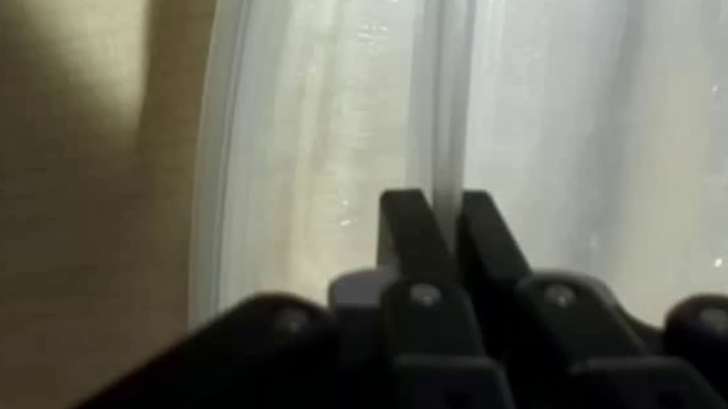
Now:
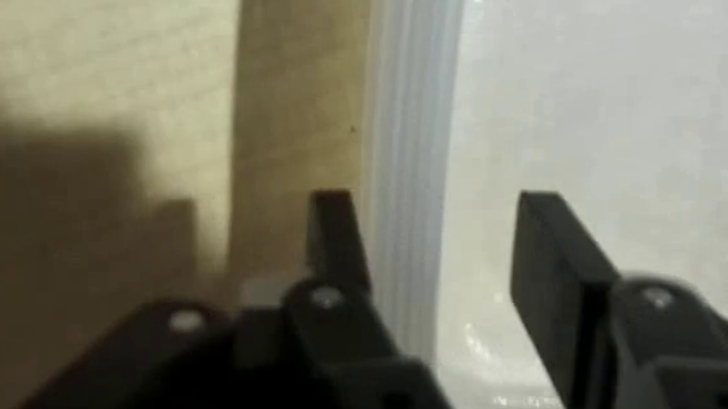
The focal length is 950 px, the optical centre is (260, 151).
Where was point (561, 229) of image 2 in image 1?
on the gripper
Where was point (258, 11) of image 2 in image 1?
[162, 28]
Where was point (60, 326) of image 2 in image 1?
out of view
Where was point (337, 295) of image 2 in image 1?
on the gripper
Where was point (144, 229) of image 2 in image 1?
[60, 175]
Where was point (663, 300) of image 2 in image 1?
on the gripper
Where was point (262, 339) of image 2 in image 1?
on the gripper
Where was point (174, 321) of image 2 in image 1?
on the gripper
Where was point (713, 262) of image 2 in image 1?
hidden
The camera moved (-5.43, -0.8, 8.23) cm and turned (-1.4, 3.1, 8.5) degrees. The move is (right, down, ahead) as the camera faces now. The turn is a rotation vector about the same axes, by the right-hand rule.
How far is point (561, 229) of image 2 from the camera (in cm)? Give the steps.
Same point in image 1: it moves with the camera, so can't triangulate
Depth ≈ 15.0 cm
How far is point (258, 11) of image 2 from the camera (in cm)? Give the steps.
Same point in image 1: (162, 28)
Lens distortion: small
Without the rotation = (162, 28) rotated by (1.4, -3.1, -8.5) degrees = (90, 23)
Disparity in x = 90 - 258 = -168 px
Pixels from centre = 90 - 260 = -170 px
Depth = (focal length · move right - pixels from centre · move ahead) / disparity = (950 · (-5.43) - (-170) · 8.23) / (-168) = (-5158.5 - (-1399.1)) / (-168) = -3759.4 / (-168) = 22.4 cm
